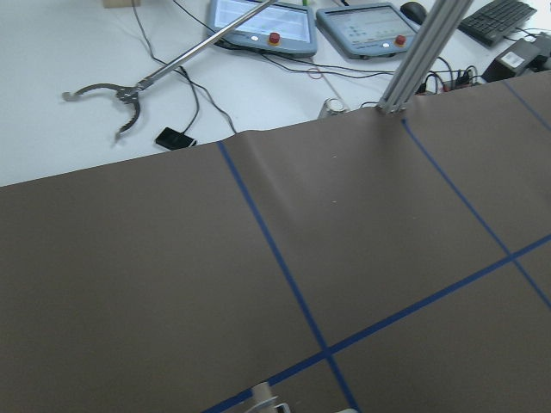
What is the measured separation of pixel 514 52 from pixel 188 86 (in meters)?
0.96

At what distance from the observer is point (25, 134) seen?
719 millimetres

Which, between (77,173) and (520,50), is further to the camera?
(520,50)

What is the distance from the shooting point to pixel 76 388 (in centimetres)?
44.9

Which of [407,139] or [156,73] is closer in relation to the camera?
[156,73]

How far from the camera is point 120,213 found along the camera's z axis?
58.7cm

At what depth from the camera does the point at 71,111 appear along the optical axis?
785 mm

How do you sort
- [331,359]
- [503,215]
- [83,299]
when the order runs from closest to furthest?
[83,299], [331,359], [503,215]

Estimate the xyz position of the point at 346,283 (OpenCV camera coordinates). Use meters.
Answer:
(0.115, 0.122, 0.647)

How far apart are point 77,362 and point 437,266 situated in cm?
59.7

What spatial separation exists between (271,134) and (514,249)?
1.731 ft

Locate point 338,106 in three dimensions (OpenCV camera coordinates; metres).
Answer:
(0.137, -0.221, 0.868)

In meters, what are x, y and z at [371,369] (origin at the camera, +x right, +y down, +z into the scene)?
(0.139, 0.234, 0.578)

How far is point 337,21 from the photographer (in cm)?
112.6

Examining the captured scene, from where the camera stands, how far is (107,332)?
49.2 centimetres

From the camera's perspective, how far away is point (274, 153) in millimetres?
758

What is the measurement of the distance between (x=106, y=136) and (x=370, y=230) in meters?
0.53

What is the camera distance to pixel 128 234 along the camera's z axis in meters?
0.57

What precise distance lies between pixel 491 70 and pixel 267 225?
3.093 ft

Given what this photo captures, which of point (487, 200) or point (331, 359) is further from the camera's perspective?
point (487, 200)

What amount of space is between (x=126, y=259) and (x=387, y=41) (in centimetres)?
96.6

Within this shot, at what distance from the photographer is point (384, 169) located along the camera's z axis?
83.7 cm

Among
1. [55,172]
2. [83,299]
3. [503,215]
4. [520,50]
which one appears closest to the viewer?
[83,299]
